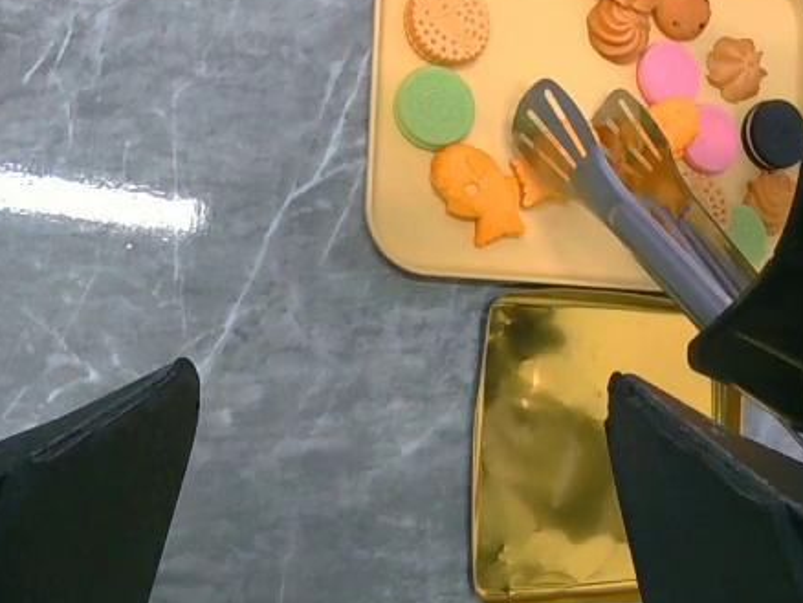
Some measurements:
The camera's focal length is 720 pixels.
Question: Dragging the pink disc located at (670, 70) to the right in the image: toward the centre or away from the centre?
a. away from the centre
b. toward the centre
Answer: a. away from the centre

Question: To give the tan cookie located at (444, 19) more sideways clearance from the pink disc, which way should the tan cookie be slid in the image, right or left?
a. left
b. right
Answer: a. left

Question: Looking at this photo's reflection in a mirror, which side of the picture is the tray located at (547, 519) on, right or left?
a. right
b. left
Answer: b. left

